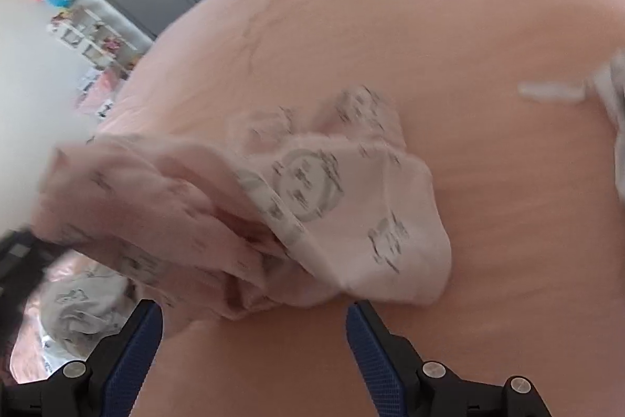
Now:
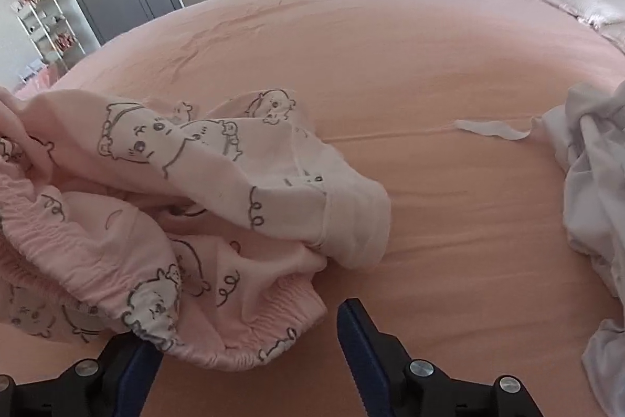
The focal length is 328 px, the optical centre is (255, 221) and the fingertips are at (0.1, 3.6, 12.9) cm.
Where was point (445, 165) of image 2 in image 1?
[515, 133]
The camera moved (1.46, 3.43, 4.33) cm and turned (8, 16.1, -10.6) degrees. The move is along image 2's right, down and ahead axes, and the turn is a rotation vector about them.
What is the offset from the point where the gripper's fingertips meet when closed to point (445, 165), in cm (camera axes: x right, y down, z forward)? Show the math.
Match in image 1: (515, 133)
Lens distortion: noticeable, but triangulation still works here
Without the rotation = (515, 133) rotated by (-8, -16.1, 10.6) degrees = (392, 223)
Parallax in y = 223 - 165 = 58 px
Pixels from centre = 223 - 221 = 2 px
Depth = (focal length * move down - pixels from centre * move ahead) / parallax = (328 * 3.43 - 2 * 4.33) / 58 = (1125.04 - 8.66) / 58 = 1116.38 / 58 = 19.2 cm
Right of the camera ≈ 12.7 cm
Down from the camera ≈ -3.8 cm
From the fingertips = (right, down, depth) - fingertips = (12.7, -3.8, 19.2) - (0.1, 3.6, 12.9) = (12.6, -7.4, 6.3) cm
If I closed now, would that point be between the fingertips? no
